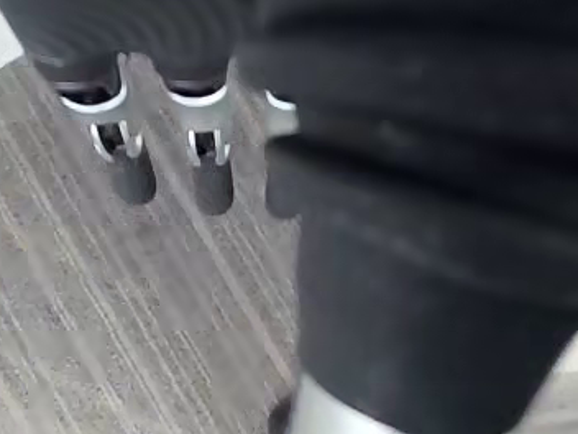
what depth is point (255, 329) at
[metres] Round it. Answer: 0.60 m.
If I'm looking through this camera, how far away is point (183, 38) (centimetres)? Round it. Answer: 8 cm.
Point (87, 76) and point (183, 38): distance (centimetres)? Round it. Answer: 5 cm.
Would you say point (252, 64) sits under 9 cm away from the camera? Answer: Yes.
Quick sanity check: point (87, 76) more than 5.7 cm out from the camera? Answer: Yes.
